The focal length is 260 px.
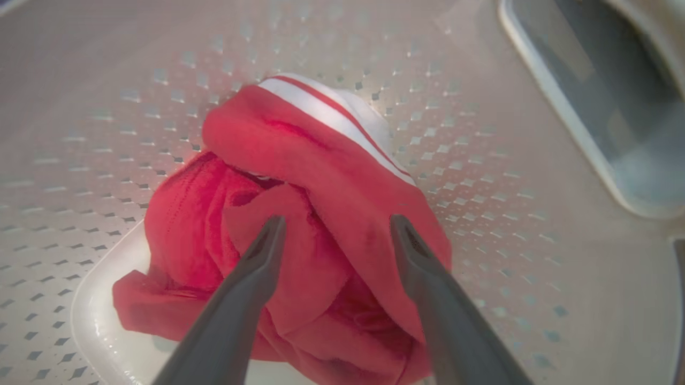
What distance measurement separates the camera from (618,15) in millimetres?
216

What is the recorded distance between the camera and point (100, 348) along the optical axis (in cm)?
18.6

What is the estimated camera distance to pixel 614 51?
244 millimetres

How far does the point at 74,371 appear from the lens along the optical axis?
16.6cm

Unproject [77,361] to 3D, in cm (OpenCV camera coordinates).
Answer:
(-18.4, 12.3, 17.1)

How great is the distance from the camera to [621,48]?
23.5 cm

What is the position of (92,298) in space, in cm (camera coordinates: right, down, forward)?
(-18.1, 8.2, 18.4)

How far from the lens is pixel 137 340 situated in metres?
0.193

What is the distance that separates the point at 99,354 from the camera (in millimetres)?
185

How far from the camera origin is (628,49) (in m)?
0.231

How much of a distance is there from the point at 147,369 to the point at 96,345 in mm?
41
